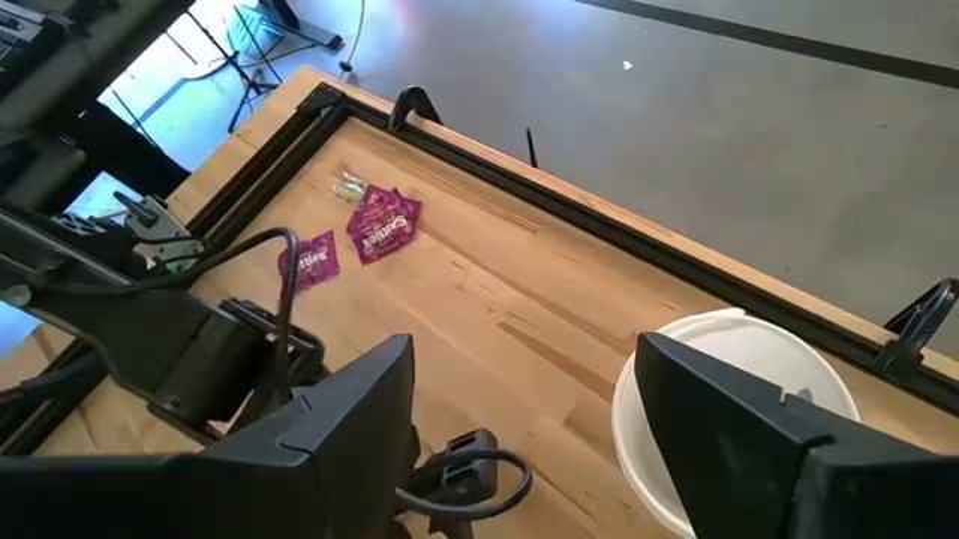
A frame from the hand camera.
the white bucket near (740, 339) sideways distance from gripper (m; count left as positive) = -0.165
measured depth of the white bucket near (740, 339) (m) = 0.338
